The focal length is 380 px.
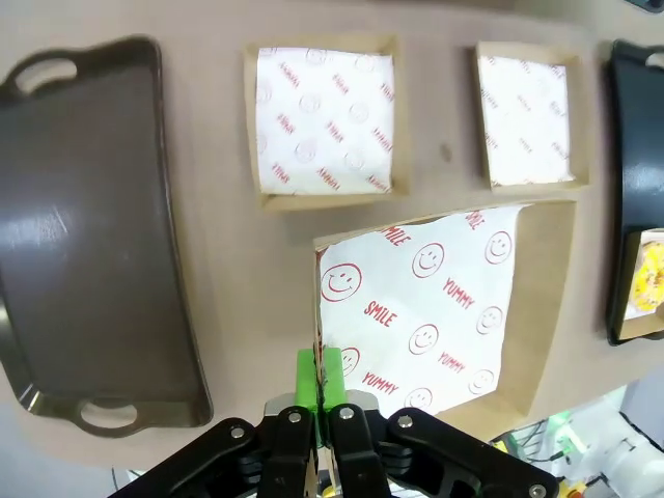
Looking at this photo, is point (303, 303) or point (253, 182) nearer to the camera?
point (253, 182)

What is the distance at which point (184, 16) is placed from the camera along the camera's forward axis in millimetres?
283

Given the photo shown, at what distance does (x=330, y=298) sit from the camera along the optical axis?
5.41 inches

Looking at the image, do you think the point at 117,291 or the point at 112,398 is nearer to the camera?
the point at 117,291

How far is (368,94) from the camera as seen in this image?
0.315m

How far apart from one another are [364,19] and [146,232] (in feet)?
0.934

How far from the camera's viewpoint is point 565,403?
1.417ft

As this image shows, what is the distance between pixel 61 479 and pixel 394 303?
6.645 ft

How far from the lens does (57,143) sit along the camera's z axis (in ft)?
0.966

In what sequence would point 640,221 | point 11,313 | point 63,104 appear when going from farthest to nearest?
1. point 640,221
2. point 11,313
3. point 63,104

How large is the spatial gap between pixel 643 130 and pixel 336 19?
1.316 feet

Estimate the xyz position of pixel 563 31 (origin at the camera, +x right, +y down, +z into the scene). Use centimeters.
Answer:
(26.2, -25.1, 31.1)

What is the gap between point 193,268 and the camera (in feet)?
1.119

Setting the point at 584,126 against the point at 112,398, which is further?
the point at 112,398

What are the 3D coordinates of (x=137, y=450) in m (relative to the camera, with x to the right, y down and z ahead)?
(-0.245, 0.249, 0.385)

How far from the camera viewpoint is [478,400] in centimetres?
19.9

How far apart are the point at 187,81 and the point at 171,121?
0.131 ft

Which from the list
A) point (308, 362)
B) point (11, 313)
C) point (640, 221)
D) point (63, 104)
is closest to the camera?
point (308, 362)

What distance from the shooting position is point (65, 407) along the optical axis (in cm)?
35.4

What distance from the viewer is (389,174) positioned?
336mm

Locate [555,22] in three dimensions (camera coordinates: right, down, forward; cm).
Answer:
(25.0, -25.9, 30.8)

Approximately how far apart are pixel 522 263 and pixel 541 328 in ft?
0.135

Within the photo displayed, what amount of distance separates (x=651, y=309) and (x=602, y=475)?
1.374 ft
